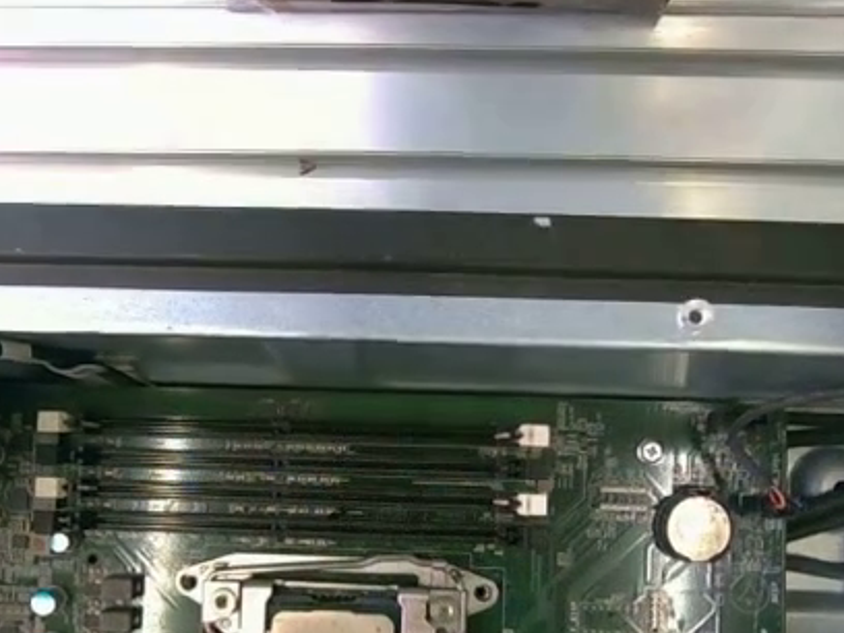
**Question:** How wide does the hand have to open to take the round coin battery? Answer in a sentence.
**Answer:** It measures about 1.0 inches.

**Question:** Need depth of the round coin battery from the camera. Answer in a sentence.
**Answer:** I'd estimate 10.0 inches.

